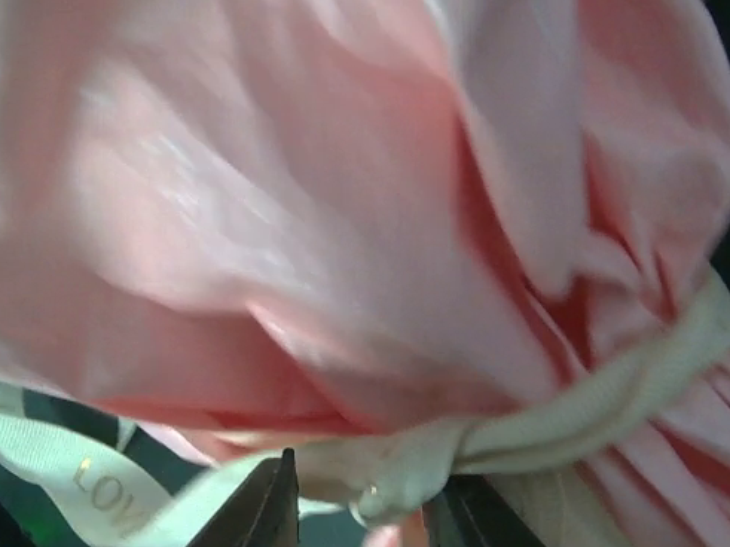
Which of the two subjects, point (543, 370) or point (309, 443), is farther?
point (309, 443)

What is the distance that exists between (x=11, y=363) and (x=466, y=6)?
0.231ft

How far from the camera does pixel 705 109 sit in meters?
0.070

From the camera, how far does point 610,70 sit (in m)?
0.073

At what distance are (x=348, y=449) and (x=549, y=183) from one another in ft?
0.169

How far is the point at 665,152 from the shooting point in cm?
7.0

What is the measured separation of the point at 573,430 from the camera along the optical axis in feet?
0.240

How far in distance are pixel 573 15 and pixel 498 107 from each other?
1.3 cm

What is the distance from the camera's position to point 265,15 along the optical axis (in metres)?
0.061

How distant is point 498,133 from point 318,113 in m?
0.019

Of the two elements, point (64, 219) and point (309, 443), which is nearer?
point (64, 219)

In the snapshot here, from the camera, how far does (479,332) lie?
7.1cm

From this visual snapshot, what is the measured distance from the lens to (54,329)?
0.078 m

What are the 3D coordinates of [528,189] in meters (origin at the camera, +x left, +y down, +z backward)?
(-0.018, -0.009, -0.064)

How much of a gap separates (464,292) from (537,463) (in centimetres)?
2.6

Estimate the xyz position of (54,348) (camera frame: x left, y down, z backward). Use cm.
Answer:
(4.3, 1.0, -7.8)

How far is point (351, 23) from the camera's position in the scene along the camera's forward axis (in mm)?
61

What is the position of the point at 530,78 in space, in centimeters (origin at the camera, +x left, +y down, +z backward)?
(-1.7, -2.0, -6.1)

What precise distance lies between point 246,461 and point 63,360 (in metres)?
0.037

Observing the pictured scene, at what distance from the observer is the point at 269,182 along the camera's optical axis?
6.4cm
